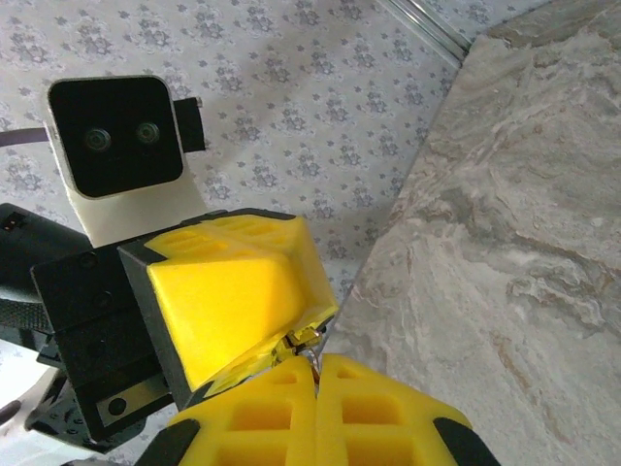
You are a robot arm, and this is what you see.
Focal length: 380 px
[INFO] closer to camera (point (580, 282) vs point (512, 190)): Point (580, 282).
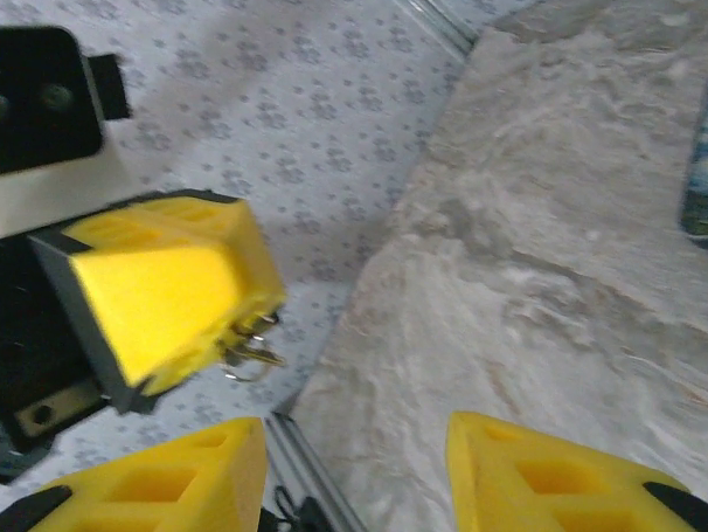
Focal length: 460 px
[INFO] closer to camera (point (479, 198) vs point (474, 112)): Point (479, 198).
